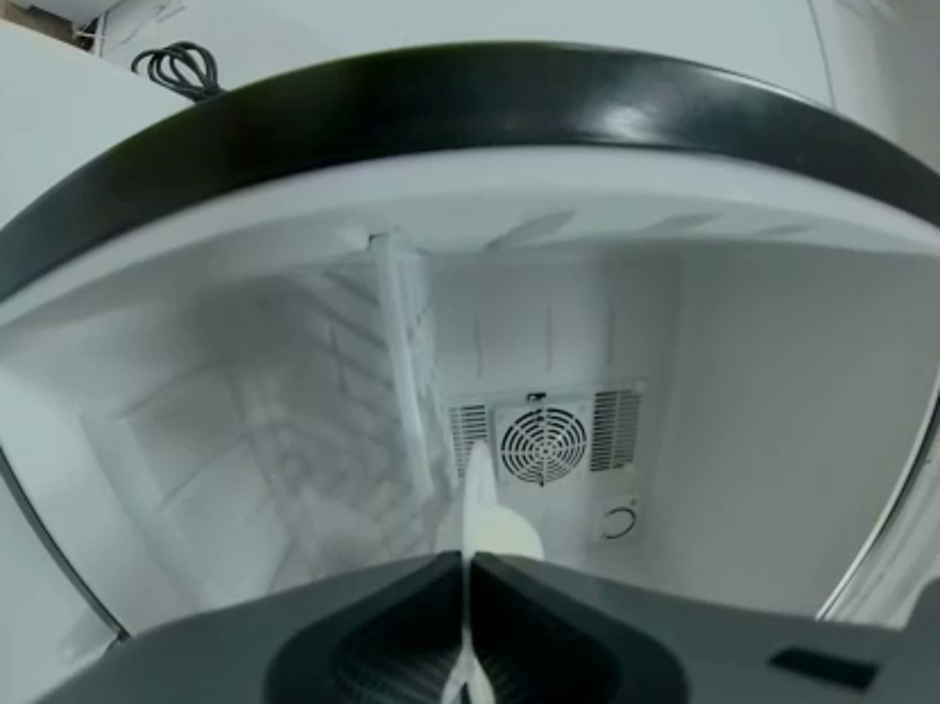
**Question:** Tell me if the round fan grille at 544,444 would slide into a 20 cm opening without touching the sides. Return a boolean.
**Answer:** true

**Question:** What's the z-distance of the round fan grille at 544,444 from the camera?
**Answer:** 30.3 cm

